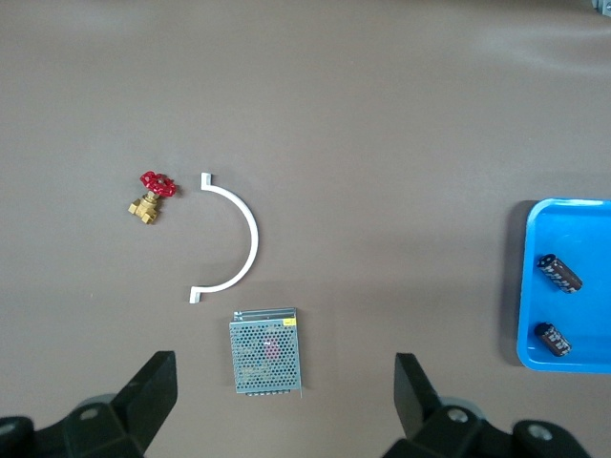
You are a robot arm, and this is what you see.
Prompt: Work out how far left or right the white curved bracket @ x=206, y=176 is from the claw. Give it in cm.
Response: It comes to 14.1 cm to the left.

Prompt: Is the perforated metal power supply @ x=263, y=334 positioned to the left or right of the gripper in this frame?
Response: Left, no doubt.

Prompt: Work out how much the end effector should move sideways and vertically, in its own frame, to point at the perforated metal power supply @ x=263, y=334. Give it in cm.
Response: Shift 5.6 cm to the left and 12.1 cm down.

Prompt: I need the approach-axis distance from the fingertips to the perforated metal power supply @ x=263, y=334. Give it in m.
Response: Estimated 0.372 m.

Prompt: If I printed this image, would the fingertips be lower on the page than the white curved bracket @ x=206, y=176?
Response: Yes.

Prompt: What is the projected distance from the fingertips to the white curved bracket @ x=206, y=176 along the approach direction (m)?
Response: 0.394 m in the pointing direction.

